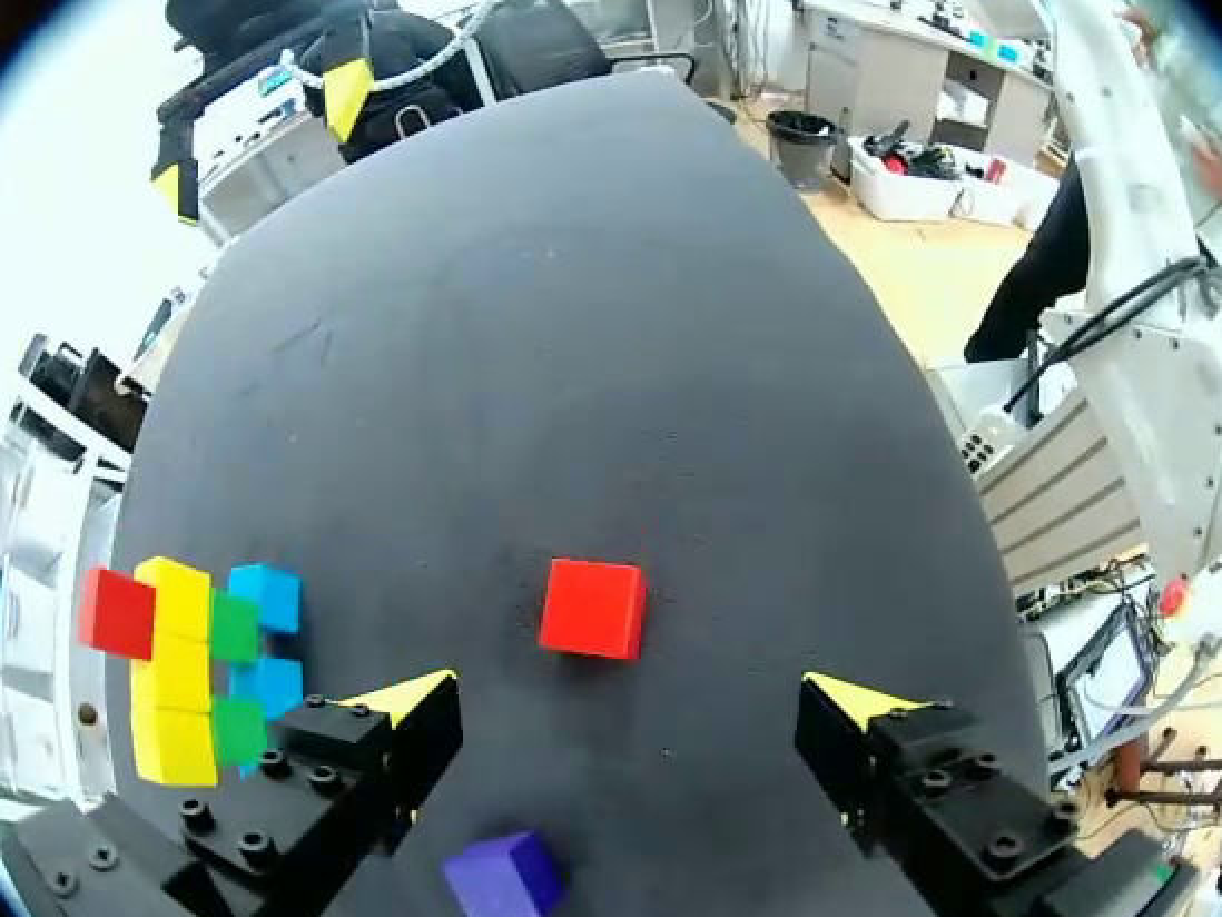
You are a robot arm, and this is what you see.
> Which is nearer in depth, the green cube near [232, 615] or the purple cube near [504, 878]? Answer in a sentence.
The green cube near [232, 615] and the purple cube near [504, 878] differ in depth, and the closer of them is the purple cube.
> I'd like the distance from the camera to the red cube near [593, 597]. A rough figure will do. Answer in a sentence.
The photo places the red cube near [593, 597] at a depth of 6 in.
